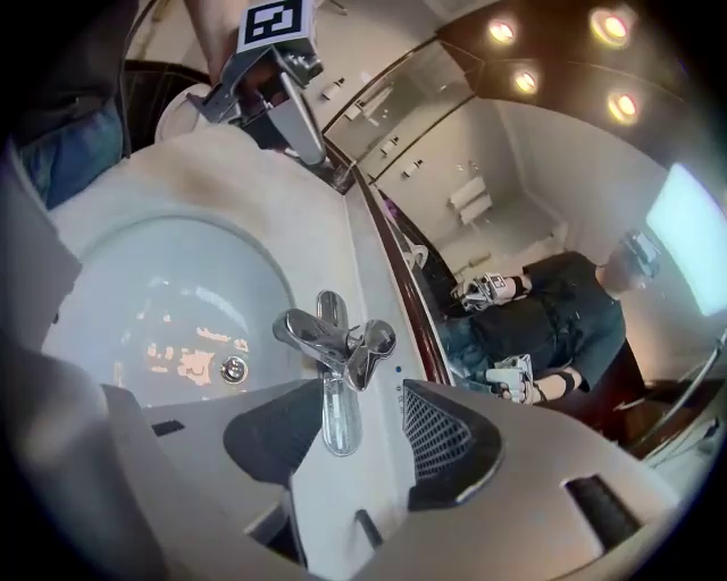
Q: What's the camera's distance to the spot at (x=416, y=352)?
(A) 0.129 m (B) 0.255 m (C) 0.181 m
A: B
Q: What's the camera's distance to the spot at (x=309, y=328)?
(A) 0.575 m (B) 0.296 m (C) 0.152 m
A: C
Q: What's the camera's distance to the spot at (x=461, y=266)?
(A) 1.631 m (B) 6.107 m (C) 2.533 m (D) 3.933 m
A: A
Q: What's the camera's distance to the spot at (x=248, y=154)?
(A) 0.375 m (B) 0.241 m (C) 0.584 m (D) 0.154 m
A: A
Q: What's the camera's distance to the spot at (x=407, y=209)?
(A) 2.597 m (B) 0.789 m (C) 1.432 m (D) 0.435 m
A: C
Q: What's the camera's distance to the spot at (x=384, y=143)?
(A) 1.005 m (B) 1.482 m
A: A
